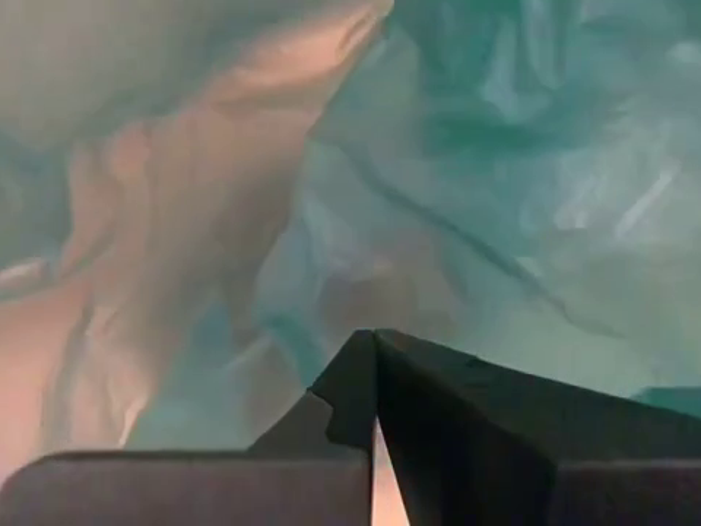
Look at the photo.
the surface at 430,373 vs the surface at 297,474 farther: the surface at 430,373
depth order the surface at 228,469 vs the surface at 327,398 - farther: the surface at 327,398
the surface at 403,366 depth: 8.4 centimetres
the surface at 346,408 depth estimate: 6.9 centimetres
